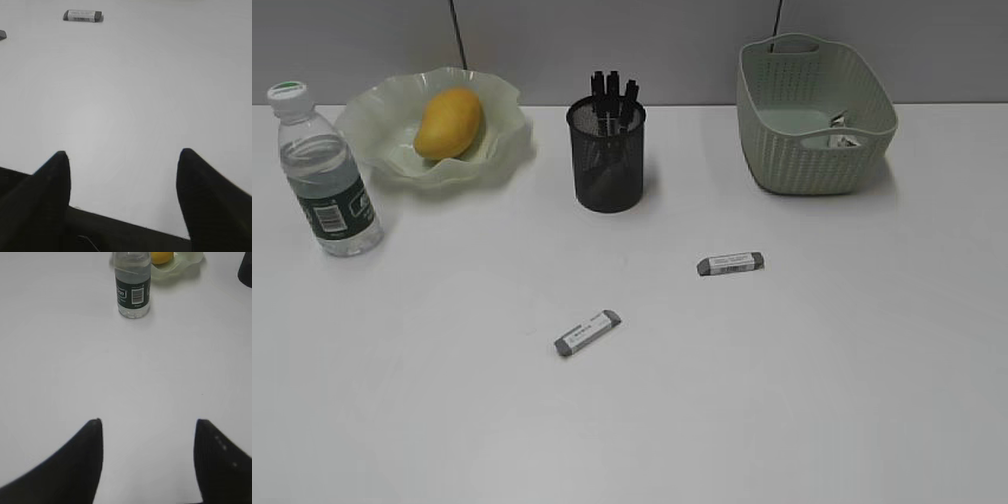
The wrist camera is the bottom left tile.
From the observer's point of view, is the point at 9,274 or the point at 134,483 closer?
the point at 134,483

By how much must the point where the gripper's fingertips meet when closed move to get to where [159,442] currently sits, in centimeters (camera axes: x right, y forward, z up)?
(3.4, 22.0, -5.8)

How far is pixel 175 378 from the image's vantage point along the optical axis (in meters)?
0.394

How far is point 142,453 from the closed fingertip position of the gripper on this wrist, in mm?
225

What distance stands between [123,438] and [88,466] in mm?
254

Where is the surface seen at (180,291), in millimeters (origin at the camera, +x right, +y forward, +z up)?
(109, 504, 173)

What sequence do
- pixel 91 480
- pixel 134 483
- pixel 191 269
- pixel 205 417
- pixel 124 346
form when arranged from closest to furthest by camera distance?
pixel 91 480 < pixel 134 483 < pixel 205 417 < pixel 124 346 < pixel 191 269

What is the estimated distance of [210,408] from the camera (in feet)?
1.195

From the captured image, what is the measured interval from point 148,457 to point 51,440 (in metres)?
0.129

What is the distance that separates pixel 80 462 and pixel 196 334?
39.3 cm

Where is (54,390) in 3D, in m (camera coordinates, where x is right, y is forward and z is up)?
(-0.104, 0.390, -0.019)

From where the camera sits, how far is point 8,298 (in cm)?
50.6

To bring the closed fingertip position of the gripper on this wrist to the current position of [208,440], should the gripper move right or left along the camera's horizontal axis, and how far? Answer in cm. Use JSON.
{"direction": "right", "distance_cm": 2.1}

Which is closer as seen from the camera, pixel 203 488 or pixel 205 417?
pixel 203 488

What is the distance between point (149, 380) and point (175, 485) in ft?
0.496

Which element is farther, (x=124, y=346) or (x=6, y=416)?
(x=124, y=346)

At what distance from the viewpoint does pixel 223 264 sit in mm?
547

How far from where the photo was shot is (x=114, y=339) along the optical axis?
44.1 cm

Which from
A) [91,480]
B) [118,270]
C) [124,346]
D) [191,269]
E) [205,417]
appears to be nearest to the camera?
[91,480]

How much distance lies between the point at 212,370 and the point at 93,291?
10.95 inches

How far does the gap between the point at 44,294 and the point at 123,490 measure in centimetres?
38.5

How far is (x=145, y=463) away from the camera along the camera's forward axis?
32.8cm

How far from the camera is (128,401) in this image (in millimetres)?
376

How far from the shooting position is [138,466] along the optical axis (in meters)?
0.326

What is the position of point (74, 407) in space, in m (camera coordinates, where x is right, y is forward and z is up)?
(-0.072, 0.375, -0.041)

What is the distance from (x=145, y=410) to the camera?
14.45 inches

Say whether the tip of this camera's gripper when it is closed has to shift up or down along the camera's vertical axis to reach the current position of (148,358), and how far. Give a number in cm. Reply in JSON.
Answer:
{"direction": "up", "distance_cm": 5.9}
